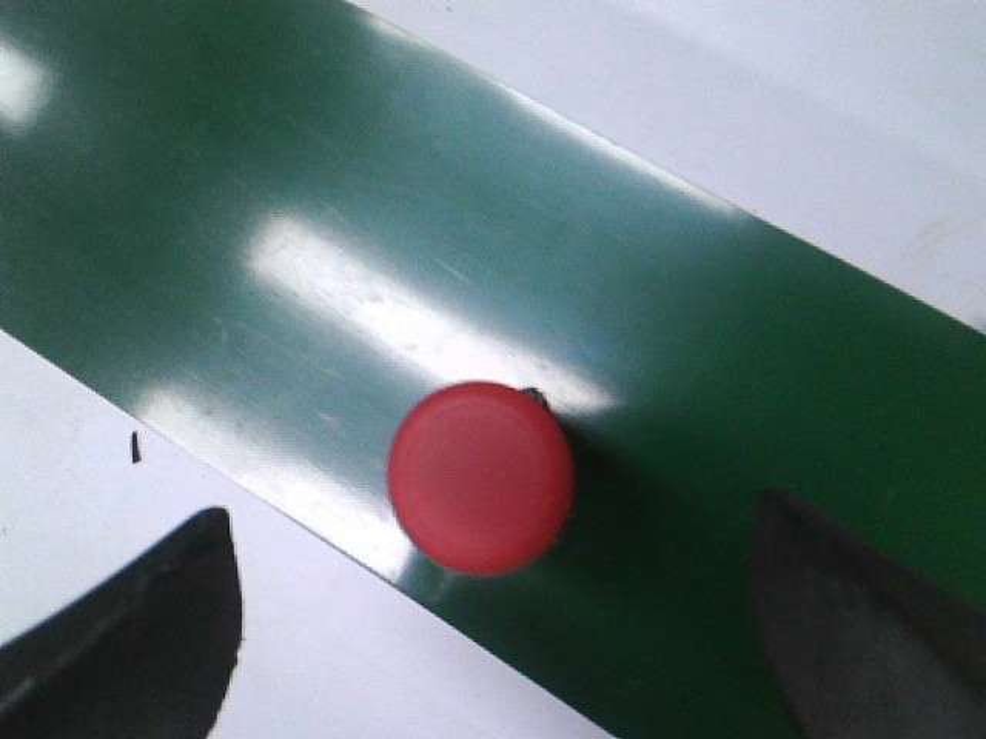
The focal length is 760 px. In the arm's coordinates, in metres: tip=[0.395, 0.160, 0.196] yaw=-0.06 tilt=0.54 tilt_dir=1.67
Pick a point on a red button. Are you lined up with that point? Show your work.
Red button: at (481, 476)
Where the gripper would land: (519, 547)
Offset right in the image ≈ -0.007 m
Offset up in the image ≈ 0.013 m
Image right, in the arm's axes = (cos(yaw), sin(yaw)) = (cos(-0.06), sin(-0.06)) = (0.998, -0.060)
Image up, in the arm's axes = (-sin(yaw), cos(yaw)) = (0.060, 0.998)
Move = offset right × image right + offset up × image up = -0.007 × (0.998, -0.060) + 0.013 × (0.060, 0.998) = (-0.006, 0.013) m
New position = tip + move = (0.395, 0.160) + (-0.006, 0.013) = (0.389, 0.173) m
Distance to move = √((-0.006)² + 0.013²) = 0.014 m
Lined up (within 0.02 m)? 0.014 < 0.02, so yes
